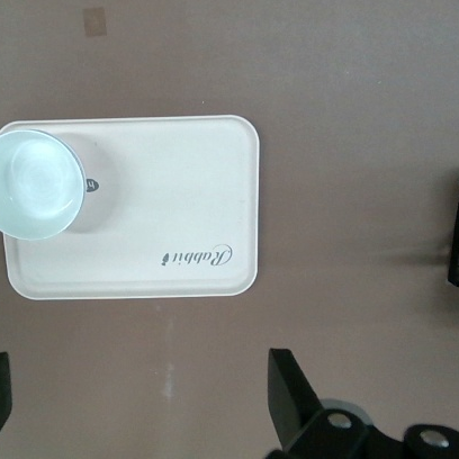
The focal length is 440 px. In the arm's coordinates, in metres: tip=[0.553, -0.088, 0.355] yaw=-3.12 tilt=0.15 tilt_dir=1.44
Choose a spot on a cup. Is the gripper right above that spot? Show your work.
Cup: pixel (28, 177)
Going straight down, the gripper lands at: (166, 175)
Offset right in the image ~ -0.158 m
Offset up in the image ~ 0.004 m
Image right, in the arm's axes = (cos(yaw), sin(yaw)) = (cos(-3.12), sin(-3.12)) = (-1.000, -0.022)
Image up, in the arm's axes = (-sin(yaw), cos(yaw)) = (0.022, -1.000)
Move = offset right * image right + offset up * image up = -0.158 * (-1.000, -0.022) + 0.004 * (0.022, -1.000) = (0.158, -0.001) m
Target = tip + move = (0.553, -0.088) + (0.158, -0.001) = (0.711, -0.089) m
Length of the move = sqrt(0.158**2 + (-0.001)**2) = 0.158 m
Lined up (within 0.02 m)? 0.158 >= 0.02, so no
